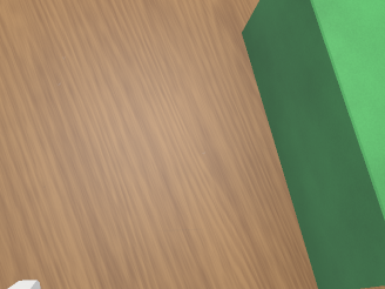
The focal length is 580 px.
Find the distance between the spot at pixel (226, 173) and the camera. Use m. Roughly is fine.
0.31 m.

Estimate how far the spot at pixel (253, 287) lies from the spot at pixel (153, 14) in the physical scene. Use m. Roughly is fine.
0.16 m.

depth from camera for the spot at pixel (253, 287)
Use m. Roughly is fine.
0.30 m.

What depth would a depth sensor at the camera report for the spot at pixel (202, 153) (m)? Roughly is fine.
0.31 m.

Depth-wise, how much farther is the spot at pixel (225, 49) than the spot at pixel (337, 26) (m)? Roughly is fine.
0.09 m.

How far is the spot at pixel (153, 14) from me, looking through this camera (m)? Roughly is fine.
0.33 m.

